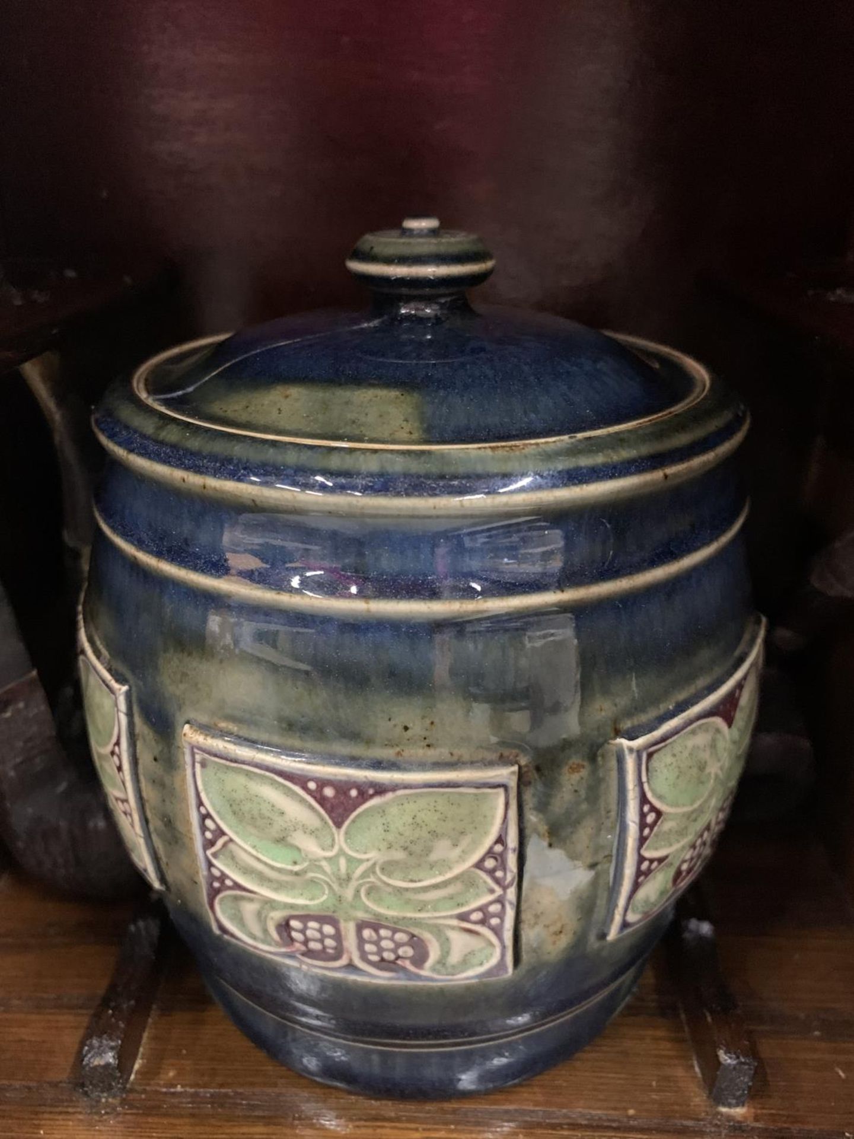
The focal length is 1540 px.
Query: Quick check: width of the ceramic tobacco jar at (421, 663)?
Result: about 12.6 cm
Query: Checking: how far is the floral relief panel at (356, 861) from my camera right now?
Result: about 28.5 cm
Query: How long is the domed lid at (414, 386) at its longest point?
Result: about 11.6 cm
